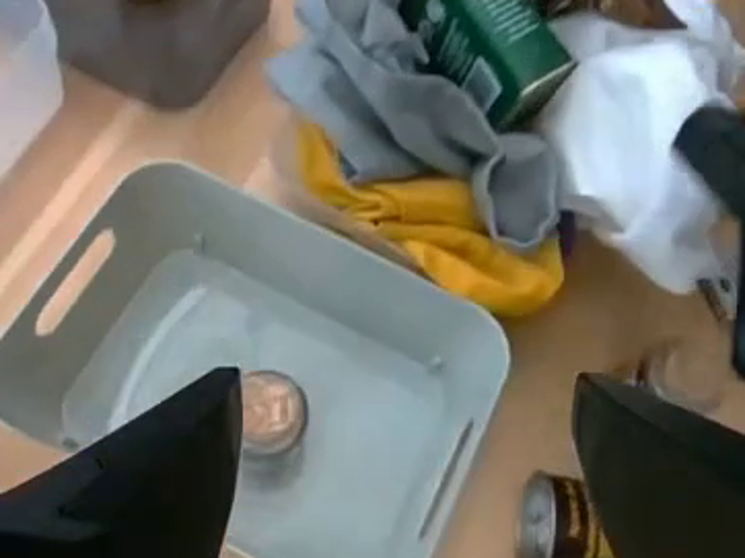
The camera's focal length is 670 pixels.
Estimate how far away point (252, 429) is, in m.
0.286
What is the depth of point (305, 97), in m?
0.290
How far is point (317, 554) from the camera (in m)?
0.323
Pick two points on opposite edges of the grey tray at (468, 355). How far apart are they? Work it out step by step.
Real size ≈ 19.9 cm
Edge pixels: (59, 262), (461, 491)
Apparent size = √((461 - 59)² + (491 - 262)²) = 463 px
